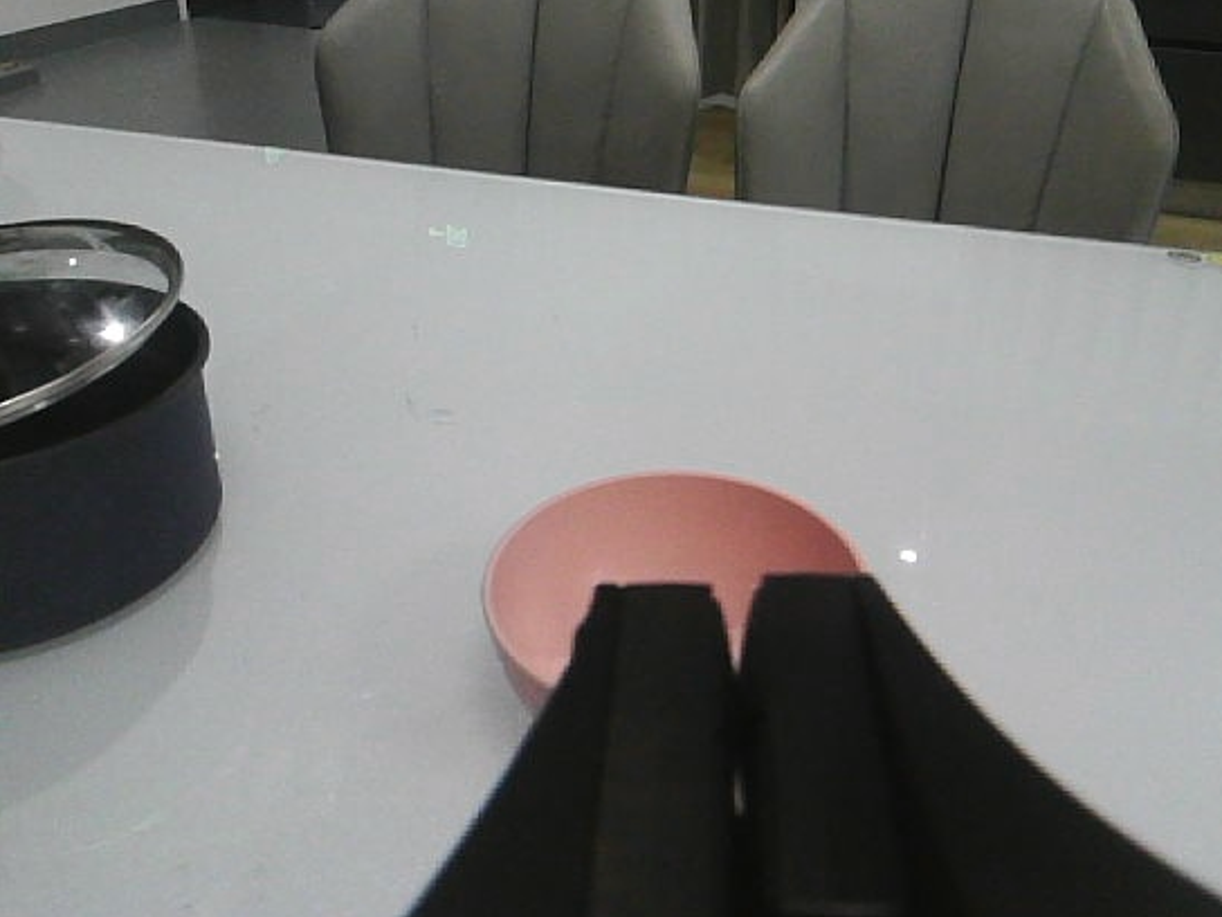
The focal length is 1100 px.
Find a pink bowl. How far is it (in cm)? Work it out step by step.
Pixel: (650, 527)
Opposite edges: (488, 616), (829, 525)
Size in pixels = √((829 - 488)² + (616 - 525)²) = 353 px
True size ≈ 13.3 cm
Distance from the camera = focal length · true size / size in pixels = 1100 · 13.3 / 353 = 41.4 cm
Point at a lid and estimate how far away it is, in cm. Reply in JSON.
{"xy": [90, 286], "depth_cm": 50.1}
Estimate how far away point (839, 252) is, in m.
0.843
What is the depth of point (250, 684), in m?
0.416
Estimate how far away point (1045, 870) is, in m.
0.069
